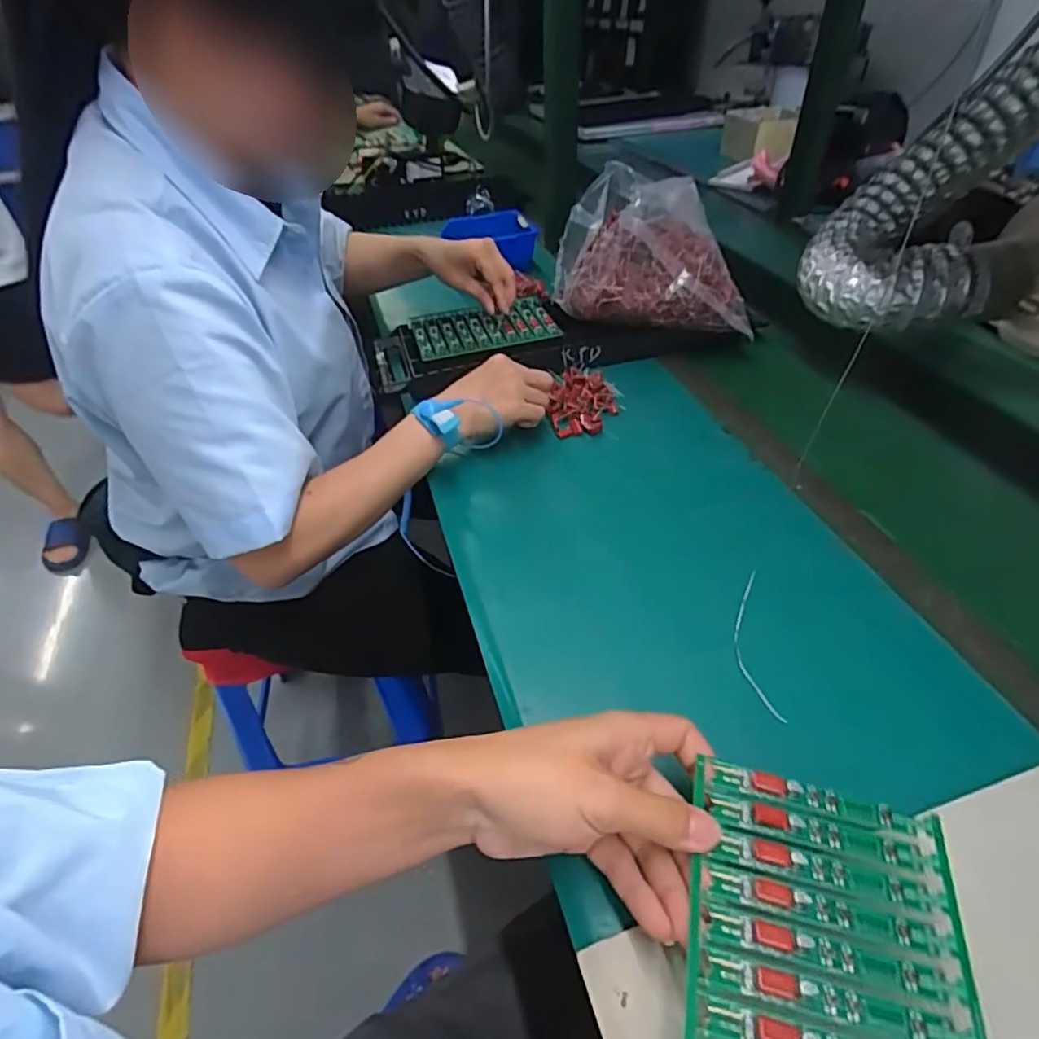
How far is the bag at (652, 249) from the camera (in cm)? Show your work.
Opposite edges: (553, 299), (743, 299)
Real size ~ 21.6 cm
Size in pixels = 743 - 553 = 190 px
Focal length ~ 610 px
Distance = focal length * real size / size in pixels = 610 * 21.6 / 190 = 69.3 cm
